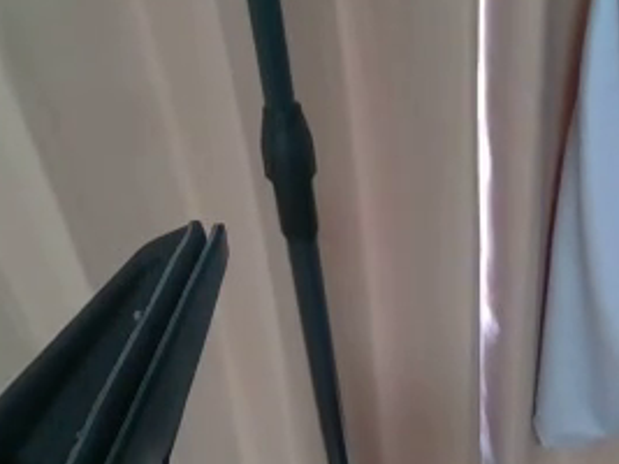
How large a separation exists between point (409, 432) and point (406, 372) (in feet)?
0.367

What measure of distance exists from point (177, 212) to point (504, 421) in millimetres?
463

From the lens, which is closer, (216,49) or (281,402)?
(216,49)

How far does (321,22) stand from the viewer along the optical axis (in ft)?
2.044

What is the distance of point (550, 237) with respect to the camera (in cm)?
75.5

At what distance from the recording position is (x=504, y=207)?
72.0cm

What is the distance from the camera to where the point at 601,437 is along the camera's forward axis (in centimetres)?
86.2

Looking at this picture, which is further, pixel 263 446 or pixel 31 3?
pixel 263 446

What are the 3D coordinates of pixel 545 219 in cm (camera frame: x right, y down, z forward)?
(23.5, -1.4, 73.4)

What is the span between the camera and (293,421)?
2.895 ft

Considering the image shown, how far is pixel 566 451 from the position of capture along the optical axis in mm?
957

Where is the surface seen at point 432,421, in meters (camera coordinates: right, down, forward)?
(0.152, 0.236, 0.925)

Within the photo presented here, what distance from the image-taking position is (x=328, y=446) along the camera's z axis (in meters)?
0.726

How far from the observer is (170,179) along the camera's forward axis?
0.720 meters

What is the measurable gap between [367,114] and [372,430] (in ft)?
1.360

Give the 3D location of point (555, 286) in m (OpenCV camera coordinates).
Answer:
(0.259, 0.057, 0.774)

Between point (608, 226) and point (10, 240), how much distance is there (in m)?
0.558

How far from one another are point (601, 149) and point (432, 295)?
24.2 cm

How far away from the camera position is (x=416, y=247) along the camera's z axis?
2.550 feet

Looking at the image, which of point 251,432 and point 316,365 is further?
point 251,432

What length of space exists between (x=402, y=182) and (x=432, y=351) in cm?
22.6
